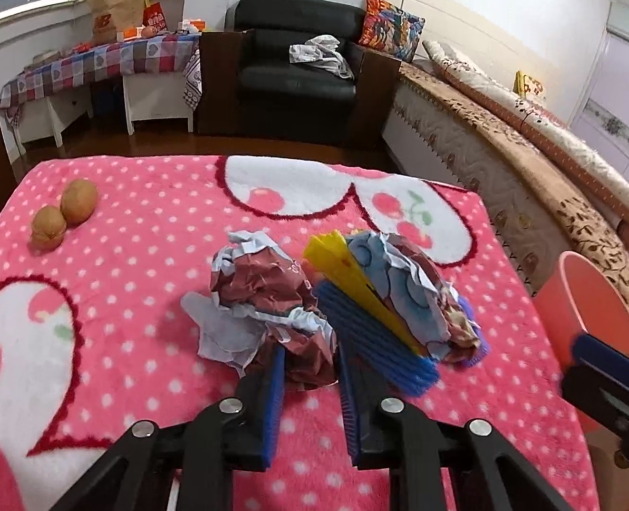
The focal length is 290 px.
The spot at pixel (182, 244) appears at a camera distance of 19.1 centimeters.
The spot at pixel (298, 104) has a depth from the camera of 121.6 centimeters.
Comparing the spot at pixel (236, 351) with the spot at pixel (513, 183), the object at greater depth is the spot at pixel (513, 183).
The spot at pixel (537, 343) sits 18.4 centimeters from the camera.
